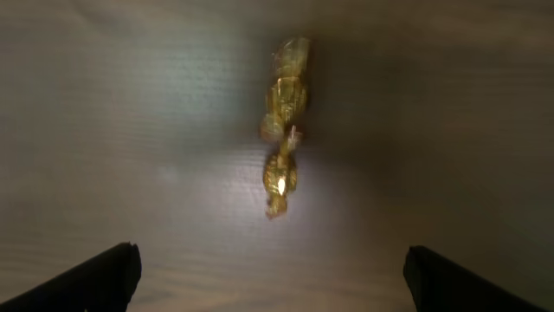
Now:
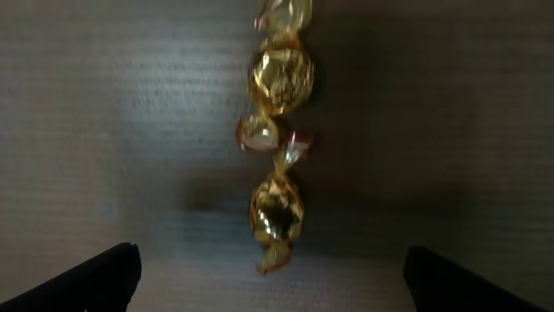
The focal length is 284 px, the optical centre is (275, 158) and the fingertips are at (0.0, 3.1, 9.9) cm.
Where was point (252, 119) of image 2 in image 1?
[268, 115]
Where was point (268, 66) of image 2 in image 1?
[280, 94]
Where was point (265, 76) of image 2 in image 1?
[277, 100]
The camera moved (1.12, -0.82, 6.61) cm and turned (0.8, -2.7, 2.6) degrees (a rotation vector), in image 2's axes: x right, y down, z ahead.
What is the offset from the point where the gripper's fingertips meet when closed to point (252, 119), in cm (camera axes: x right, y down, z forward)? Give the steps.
Match in image 1: (268, 115)
Lens distortion: small
Without the rotation = (268, 115) rotated by (-0.8, 2.7, -2.6) degrees = (280, 119)
Disparity in x = 280 − 252 = 28 px
Pixels from centre = 280 − 275 = 5 px
Depth = (focal length × move right − pixels from centre × move ahead) ÷ disparity = (284 × 1.12 − 5 × 6.61) ÷ 28 = (318.08 − 33.05) ÷ 28 = 285.03 ÷ 28 = 10.2 cm
Right of the camera = (x − centre x) × depth ÷ focal length = (252 − 275) × 10.2 ÷ 284 = -0.8 cm
Down from the camera = (y − centre y) × depth ÷ focal length = (119 − 158) × 10.2 ÷ 284 = -1.4 cm
From the fingertips = (right, down, depth) − fingertips = (-0.8, -1.4, 10.2) − (0.0, 3.1, 9.9) = (-0.8, -4.5, 0.3) cm
Between the fingers? no
